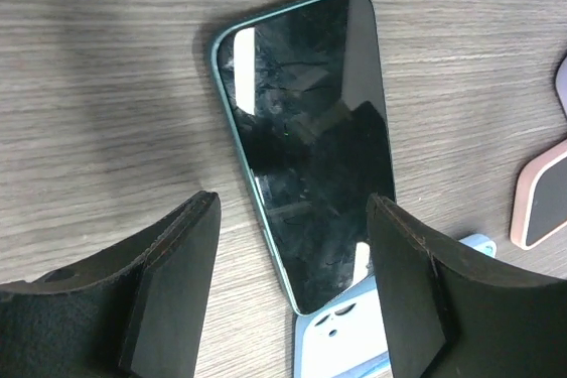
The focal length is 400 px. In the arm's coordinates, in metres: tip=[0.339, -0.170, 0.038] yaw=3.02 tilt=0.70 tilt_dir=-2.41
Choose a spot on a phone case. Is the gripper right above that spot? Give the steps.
Phone case: pixel (563, 182)
Going straight down, the gripper lands at: (273, 184)
Error right in the image ≈ 0.229 m
Error up in the image ≈ -0.053 m
Image right, in the arm's axes = (cos(yaw), sin(yaw)) = (cos(3.02), sin(3.02)) = (-0.993, 0.121)
Image up, in the arm's axes = (-sin(yaw), cos(yaw)) = (-0.121, -0.993)
Move = error right × image right + error up × image up = 0.229 × (-0.993, 0.121) + (-0.053) × (-0.121, -0.993) = (-0.221, 0.080) m
New position = tip + move = (0.339, -0.170) + (-0.221, 0.080) = (0.118, -0.090) m
Length of the move = √((-0.221)² + 0.080²) = 0.235 m
Lined up (within 0.02 m)? 0.235 ≥ 0.02, so no
